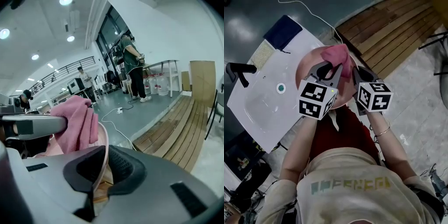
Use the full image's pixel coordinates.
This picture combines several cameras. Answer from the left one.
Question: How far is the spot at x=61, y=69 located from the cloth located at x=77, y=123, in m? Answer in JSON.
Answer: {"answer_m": 6.52}

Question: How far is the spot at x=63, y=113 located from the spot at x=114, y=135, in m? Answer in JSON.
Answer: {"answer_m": 0.81}

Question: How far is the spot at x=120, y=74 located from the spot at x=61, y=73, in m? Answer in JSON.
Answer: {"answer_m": 4.66}

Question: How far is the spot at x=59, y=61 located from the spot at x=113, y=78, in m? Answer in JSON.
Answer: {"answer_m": 4.73}

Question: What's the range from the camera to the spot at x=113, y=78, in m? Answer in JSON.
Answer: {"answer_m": 4.02}

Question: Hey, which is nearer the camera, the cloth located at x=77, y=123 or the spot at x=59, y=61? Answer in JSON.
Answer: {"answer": "cloth located at x=77, y=123"}

